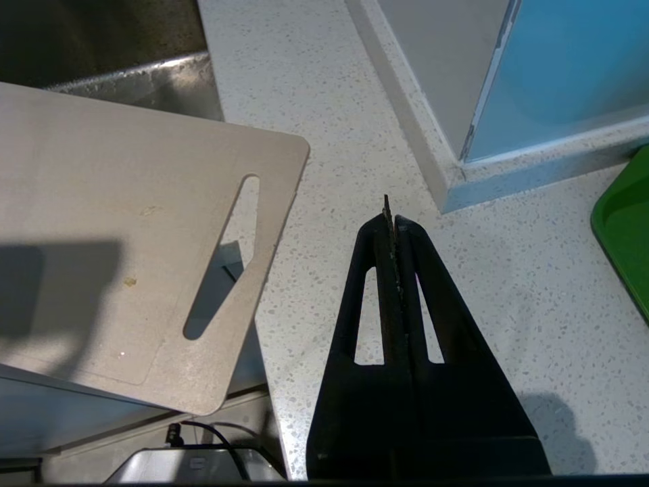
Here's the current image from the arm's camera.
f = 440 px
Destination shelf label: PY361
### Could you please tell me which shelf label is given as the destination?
PY361

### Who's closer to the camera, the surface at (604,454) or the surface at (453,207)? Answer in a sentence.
The surface at (604,454) is closest.

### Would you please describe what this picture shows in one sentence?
A black two-fingered gripper reaches over a pale speckled countertop, with a beige board with a slot lying partly over a metal sink on the left and part of a green object at the right edge.

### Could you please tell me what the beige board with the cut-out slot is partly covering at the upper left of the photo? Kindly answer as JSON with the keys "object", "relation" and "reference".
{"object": "beige board", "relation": "partly over", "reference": "metal sink"}

